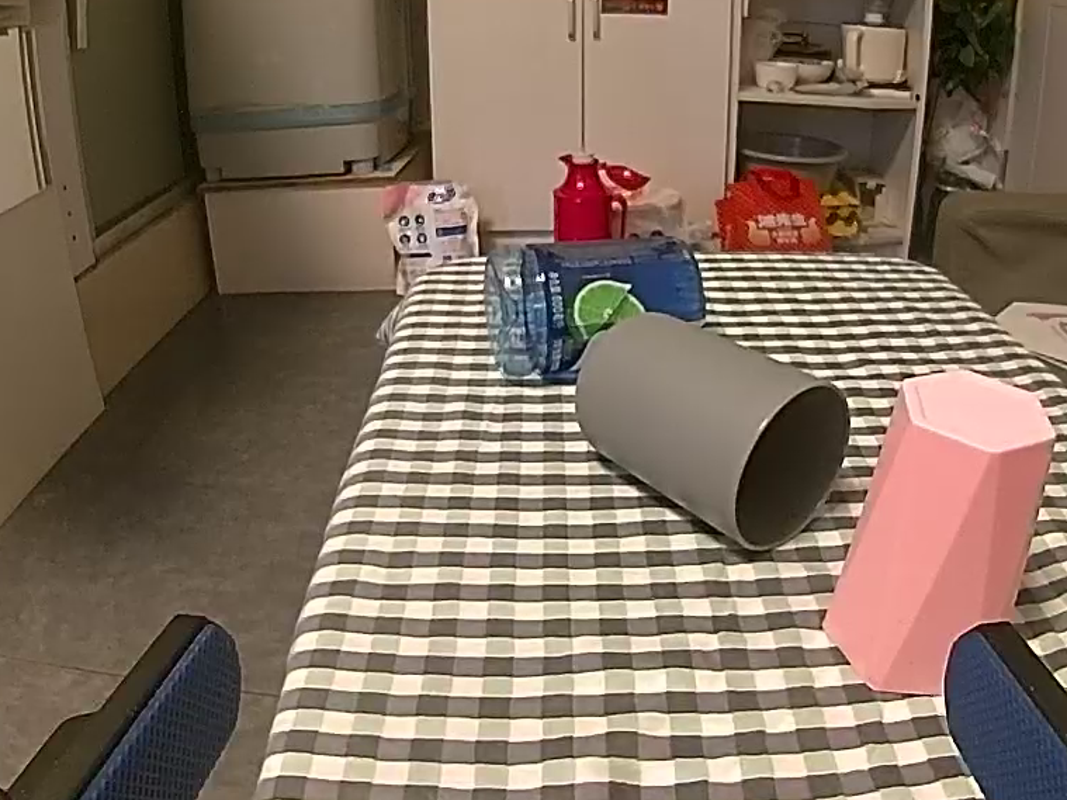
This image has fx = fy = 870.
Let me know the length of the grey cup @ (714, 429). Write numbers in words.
twelve centimetres
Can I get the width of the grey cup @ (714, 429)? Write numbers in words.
seven centimetres
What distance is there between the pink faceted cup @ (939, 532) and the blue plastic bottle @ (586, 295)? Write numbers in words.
twenty-five centimetres
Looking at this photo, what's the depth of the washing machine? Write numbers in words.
one hundred seventy-two centimetres
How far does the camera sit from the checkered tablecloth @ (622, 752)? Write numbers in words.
twenty-five centimetres
